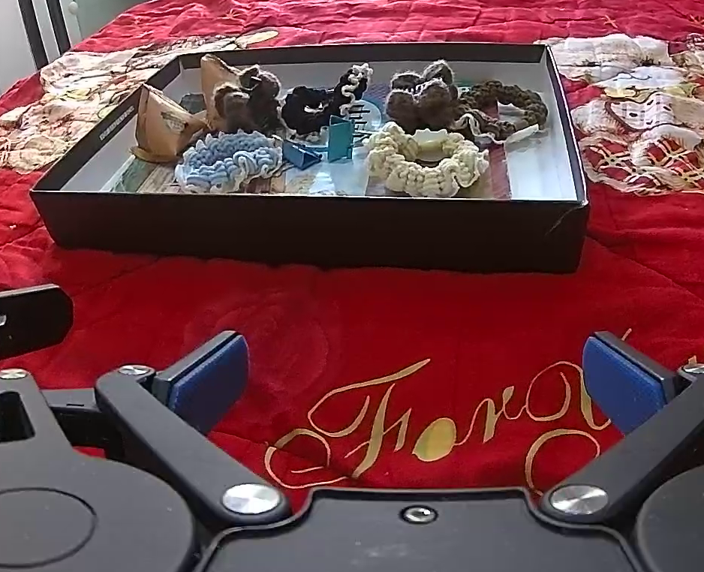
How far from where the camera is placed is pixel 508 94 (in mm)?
372

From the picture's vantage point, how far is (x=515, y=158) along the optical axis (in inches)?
12.92

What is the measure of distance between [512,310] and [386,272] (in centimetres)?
6.5

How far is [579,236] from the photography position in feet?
0.796

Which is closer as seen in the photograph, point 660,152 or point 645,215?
point 645,215

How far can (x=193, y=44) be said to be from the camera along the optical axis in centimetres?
59.4

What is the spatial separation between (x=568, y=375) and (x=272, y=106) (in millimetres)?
276

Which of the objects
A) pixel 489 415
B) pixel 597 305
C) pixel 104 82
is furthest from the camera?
pixel 104 82

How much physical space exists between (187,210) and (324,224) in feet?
0.245

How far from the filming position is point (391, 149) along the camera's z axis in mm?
309

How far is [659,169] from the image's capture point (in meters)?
0.308

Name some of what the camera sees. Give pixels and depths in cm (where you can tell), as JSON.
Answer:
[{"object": "cream scrunchie", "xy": [425, 161]}, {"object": "shallow black box", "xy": [317, 236], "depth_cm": 27.4}, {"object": "light blue scrunchie", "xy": [230, 161], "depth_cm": 32.6}]

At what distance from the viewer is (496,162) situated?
1.073ft

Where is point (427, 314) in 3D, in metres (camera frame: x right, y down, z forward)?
(0.034, 0.013, 0.253)

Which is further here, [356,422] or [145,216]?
[145,216]

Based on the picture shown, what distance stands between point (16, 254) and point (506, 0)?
0.591 meters

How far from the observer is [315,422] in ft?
0.718

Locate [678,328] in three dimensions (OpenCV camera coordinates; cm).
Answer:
(14.5, 2.4, 22.1)
